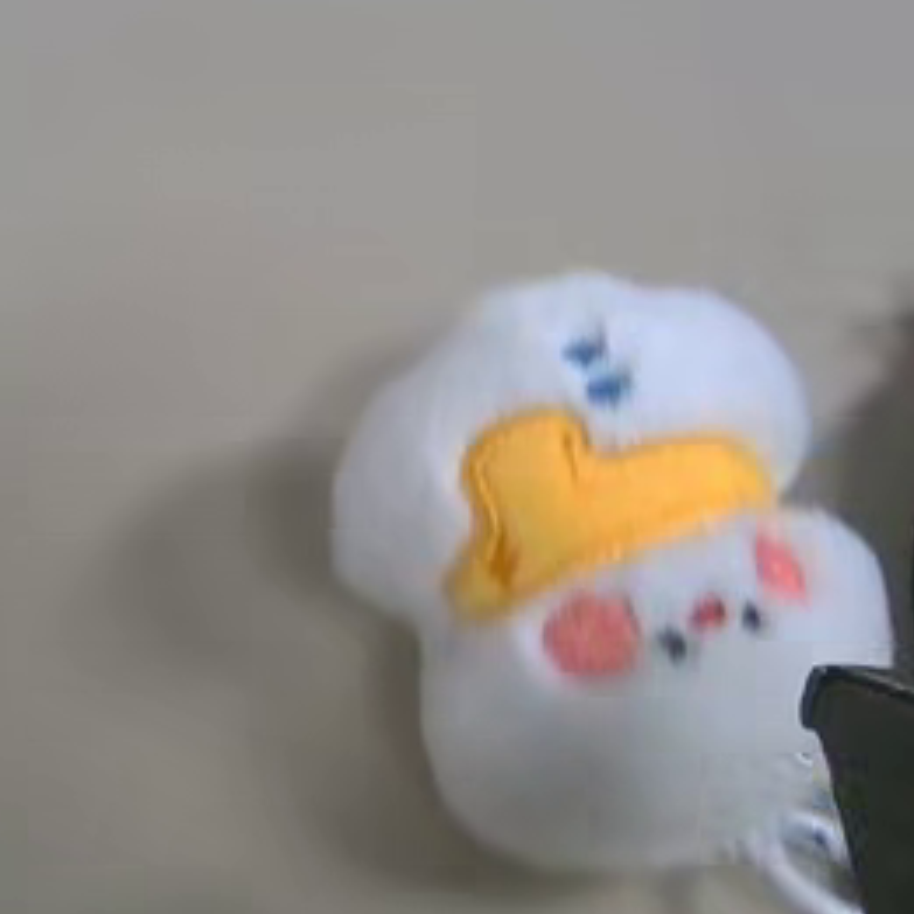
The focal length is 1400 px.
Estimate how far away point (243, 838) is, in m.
0.14
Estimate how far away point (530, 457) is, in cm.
14.3
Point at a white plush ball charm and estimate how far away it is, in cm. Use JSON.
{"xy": [604, 569], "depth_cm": 13.8}
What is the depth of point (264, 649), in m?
0.16
